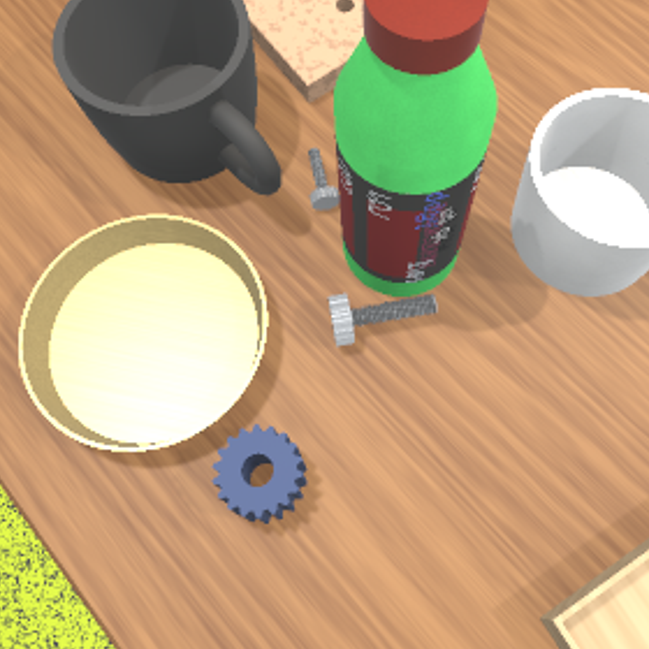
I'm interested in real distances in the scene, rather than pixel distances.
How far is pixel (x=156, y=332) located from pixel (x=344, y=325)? ~7.5 cm
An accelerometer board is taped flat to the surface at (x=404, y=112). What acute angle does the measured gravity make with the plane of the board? ~21°
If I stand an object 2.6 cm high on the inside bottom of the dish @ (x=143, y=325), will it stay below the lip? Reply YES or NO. NO
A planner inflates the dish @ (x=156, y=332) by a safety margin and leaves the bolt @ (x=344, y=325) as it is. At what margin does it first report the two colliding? ~2.3 cm
